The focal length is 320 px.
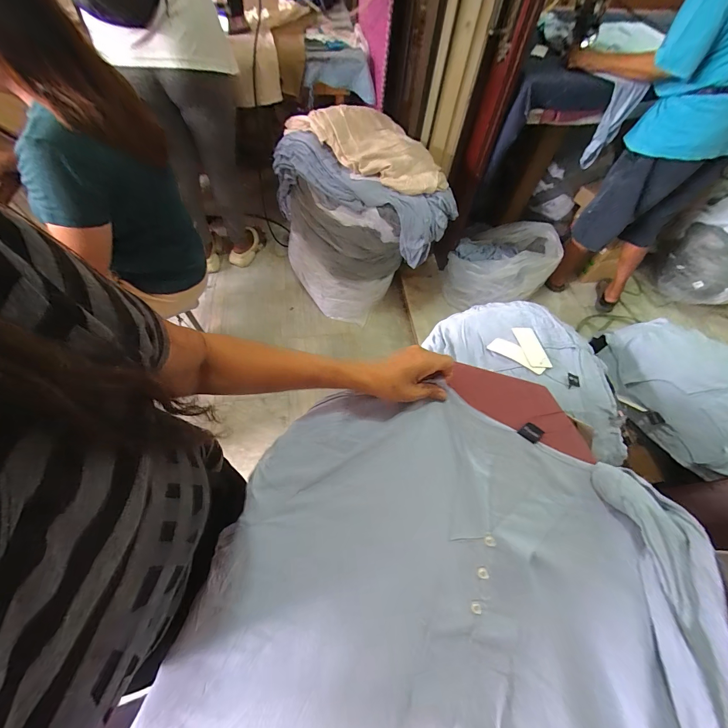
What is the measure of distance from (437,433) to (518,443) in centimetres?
10.4

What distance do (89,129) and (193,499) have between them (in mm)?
790

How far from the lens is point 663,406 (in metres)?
0.685

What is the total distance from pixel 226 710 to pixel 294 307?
1450 mm

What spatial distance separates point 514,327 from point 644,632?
552 mm

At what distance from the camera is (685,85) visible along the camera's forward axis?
3.190 ft

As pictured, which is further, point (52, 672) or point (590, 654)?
point (590, 654)

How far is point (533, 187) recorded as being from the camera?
5.332 ft

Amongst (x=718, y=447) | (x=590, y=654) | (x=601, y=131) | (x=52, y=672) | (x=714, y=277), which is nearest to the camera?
(x=52, y=672)

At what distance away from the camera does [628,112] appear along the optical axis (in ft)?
3.769

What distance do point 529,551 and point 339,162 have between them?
3.904ft

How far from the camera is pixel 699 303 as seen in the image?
5.352 feet

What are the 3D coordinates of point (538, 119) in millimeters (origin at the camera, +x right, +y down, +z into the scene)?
(616, -864, 1127)

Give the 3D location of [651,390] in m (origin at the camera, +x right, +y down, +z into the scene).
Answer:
(0.638, 0.059, 0.708)

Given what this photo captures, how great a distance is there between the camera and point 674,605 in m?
0.297

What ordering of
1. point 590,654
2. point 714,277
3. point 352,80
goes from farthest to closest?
point 714,277
point 352,80
point 590,654

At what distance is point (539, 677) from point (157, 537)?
35.2 centimetres

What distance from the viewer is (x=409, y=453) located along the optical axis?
401 millimetres

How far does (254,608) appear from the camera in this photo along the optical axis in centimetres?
33.1

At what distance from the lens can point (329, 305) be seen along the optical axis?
1.519 m

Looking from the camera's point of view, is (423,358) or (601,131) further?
(601,131)

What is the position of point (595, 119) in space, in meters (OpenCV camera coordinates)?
(0.850, -0.898, 1.172)

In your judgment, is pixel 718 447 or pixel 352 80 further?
pixel 352 80
